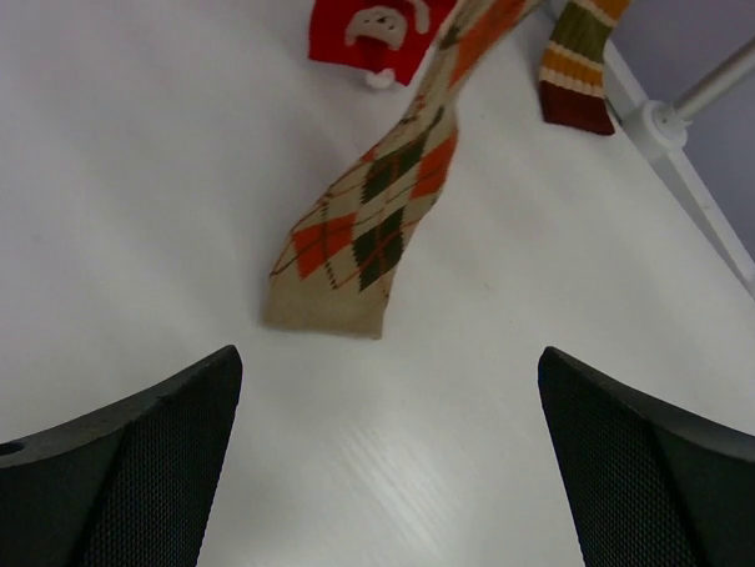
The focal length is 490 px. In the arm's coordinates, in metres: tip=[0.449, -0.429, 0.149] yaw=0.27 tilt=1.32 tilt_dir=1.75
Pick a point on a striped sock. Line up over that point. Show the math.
Striped sock: pixel (572, 65)
Spot straight below the gripper: (307, 430)
Gap right in the image ≈ 0.198 m
Gap up in the image ≈ 0.315 m
Image right, in the arm's axes = (cos(yaw), sin(yaw)) = (cos(0.27), sin(0.27)) = (0.964, 0.267)
Image up, in the arm's axes = (-sin(yaw), cos(yaw)) = (-0.267, 0.964)
Move = gap right · image right + gap up · image up = 0.198 · (0.964, 0.267) + 0.315 · (-0.267, 0.964) = (0.107, 0.357) m
Goal = tip + move = (0.449, -0.429) + (0.107, 0.357) = (0.556, -0.072) m
Length of the move = √(0.107² + 0.357²) = 0.373 m
Lined up to begin with (within 0.02 m)? 0.373 ≥ 0.02, so no
